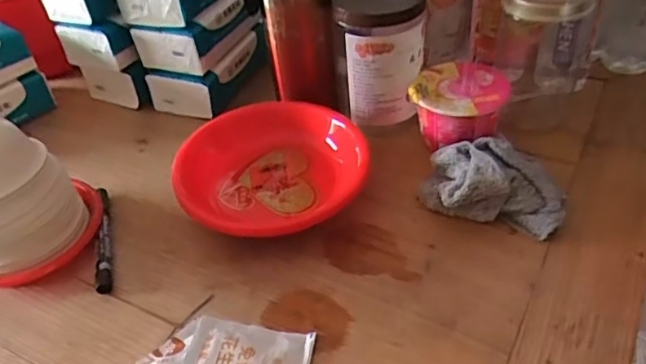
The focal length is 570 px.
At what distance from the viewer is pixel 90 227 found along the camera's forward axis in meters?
0.562

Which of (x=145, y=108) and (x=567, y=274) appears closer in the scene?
(x=567, y=274)

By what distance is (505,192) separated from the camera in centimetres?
52.4

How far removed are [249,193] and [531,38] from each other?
404 millimetres

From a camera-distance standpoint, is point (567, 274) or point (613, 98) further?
point (613, 98)

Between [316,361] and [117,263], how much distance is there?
0.219 m

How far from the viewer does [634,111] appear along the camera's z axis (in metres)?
0.653

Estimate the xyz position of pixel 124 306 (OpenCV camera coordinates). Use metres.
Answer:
(-0.176, 0.110, 0.508)

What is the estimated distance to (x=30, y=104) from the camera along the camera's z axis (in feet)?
2.390

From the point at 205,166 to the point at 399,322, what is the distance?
25.2 cm

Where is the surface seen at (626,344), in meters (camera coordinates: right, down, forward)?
(0.234, 0.125, 0.443)

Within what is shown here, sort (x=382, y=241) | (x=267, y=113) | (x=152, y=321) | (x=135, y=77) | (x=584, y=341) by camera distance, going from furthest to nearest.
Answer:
(x=135, y=77), (x=267, y=113), (x=382, y=241), (x=152, y=321), (x=584, y=341)

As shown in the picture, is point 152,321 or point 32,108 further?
point 32,108

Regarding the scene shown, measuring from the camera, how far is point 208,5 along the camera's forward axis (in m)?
0.664

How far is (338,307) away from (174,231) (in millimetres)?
189

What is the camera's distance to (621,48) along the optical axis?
0.692 meters

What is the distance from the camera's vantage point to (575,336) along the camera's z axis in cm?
44.9

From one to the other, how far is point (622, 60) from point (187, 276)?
22.34 inches

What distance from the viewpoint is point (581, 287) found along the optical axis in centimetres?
48.3

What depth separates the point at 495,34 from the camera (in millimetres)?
714

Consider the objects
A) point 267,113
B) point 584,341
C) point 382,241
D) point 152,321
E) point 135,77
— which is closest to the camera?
point 584,341

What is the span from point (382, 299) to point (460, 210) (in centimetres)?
11.6

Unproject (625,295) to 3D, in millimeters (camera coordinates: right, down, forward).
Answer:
(250, 93, 475)
